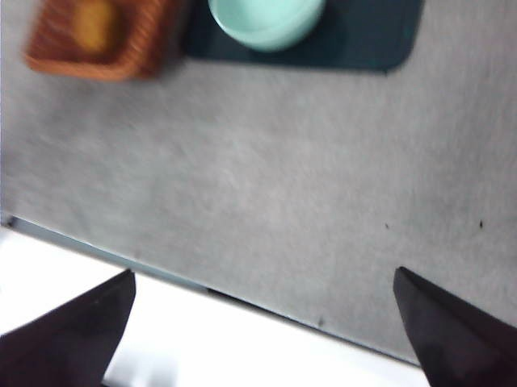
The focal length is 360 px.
**The bowl near (266, 19): still ahead of the fingertips after they advance 20 cm in the direction they face?**
yep

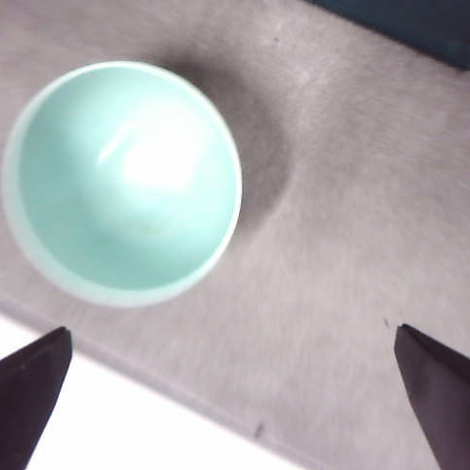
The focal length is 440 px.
**The black tray near (441, 24): still ahead of the fingertips after they advance 25 cm in the direction they face?**
nope

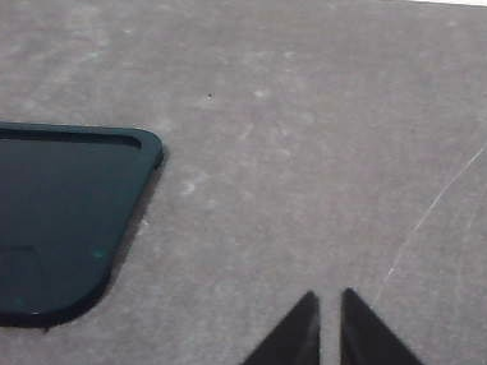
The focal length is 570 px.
**The tray near (12, 218): still ahead of the fingertips after they advance 8.6 cm in the direction they face?**
yep

